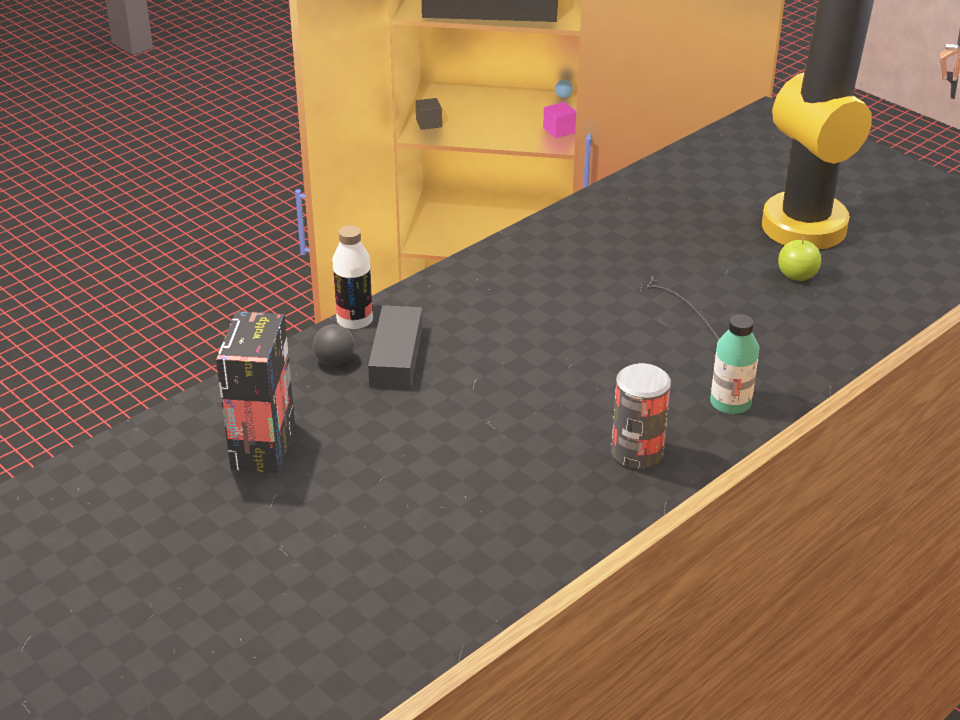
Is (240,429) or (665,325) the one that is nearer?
(240,429)

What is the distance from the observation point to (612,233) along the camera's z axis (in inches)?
89.83

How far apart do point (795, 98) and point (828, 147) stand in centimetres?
8.8

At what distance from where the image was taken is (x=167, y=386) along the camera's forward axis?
335.3 centimetres

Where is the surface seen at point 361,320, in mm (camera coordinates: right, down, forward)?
(-167, -56, 2073)

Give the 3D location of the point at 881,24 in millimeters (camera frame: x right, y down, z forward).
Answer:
(1196, -999, 4381)

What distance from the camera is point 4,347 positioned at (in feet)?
11.387

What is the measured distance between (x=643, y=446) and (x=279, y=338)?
0.465m

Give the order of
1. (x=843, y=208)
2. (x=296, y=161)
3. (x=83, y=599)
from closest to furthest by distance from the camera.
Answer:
1. (x=83, y=599)
2. (x=843, y=208)
3. (x=296, y=161)

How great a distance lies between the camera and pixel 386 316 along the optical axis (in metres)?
2.040

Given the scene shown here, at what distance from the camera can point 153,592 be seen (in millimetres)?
1671

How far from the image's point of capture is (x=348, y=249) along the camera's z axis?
6.599ft

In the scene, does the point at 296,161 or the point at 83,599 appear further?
the point at 296,161

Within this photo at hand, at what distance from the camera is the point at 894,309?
2120mm

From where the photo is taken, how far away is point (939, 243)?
2261 millimetres

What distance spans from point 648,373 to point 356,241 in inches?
18.30

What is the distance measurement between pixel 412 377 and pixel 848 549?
2.012ft
